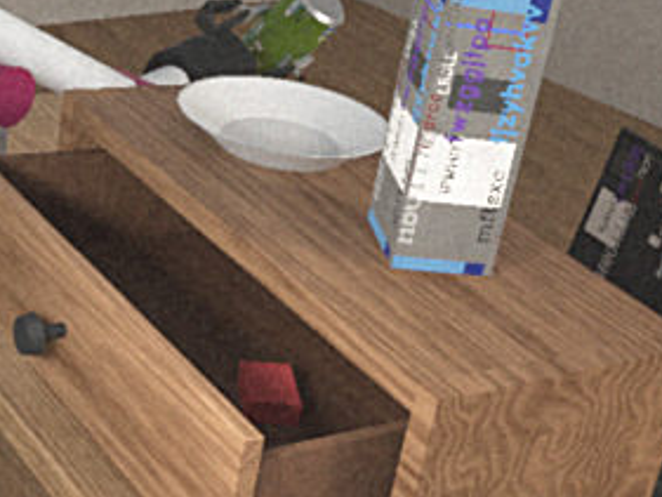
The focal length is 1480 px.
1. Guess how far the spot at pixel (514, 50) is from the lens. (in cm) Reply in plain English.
Close to 88 cm.
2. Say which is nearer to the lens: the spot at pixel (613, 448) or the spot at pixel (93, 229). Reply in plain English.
The spot at pixel (613, 448) is closer.
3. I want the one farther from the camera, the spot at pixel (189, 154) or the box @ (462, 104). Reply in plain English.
The spot at pixel (189, 154) lies farther out.
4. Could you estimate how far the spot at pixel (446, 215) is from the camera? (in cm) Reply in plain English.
Roughly 92 cm from the viewpoint.
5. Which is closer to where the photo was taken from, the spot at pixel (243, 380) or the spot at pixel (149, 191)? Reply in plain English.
The spot at pixel (243, 380), it seems.
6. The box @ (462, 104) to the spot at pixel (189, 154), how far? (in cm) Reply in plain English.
That's roughly 23 cm.
